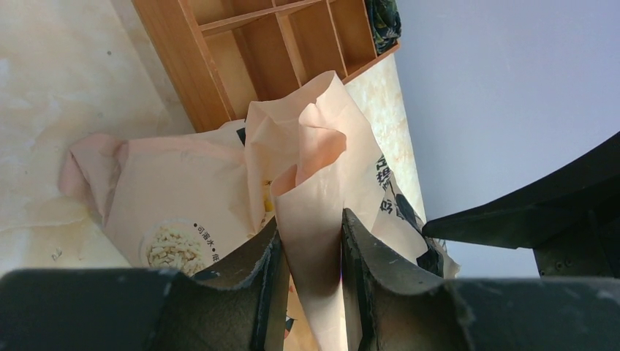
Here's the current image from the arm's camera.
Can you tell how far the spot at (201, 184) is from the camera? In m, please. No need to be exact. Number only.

0.18

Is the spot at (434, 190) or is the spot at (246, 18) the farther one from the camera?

spot at (434, 190)

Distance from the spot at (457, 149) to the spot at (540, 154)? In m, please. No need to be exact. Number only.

0.15

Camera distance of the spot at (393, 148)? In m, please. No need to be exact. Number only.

0.57

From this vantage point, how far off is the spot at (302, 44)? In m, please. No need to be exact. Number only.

0.36

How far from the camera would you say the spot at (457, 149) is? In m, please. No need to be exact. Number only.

0.67

